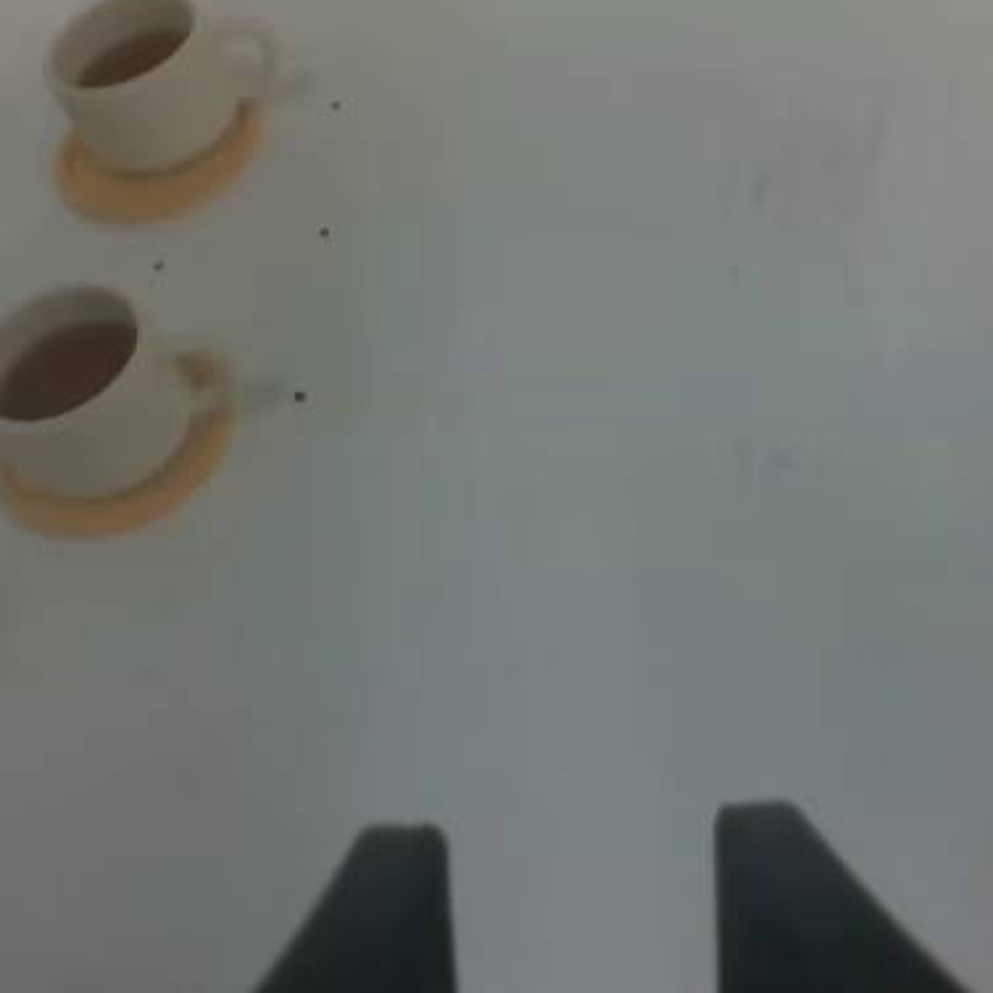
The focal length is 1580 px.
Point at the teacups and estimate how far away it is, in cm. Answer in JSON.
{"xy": [75, 388], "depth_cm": 49.7}
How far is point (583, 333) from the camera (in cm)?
49.5
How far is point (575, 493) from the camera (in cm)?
45.6
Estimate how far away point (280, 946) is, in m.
0.282
